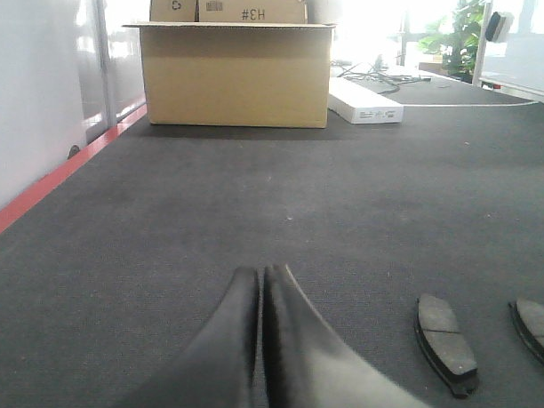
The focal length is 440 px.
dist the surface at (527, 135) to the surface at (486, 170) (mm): 350
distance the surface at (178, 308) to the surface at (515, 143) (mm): 893
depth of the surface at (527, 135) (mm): 1074
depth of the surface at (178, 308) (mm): 418
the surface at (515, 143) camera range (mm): 1001
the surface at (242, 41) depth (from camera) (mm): 1038
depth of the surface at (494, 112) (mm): 1341
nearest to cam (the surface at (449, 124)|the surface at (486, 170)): surface at (486, 170)
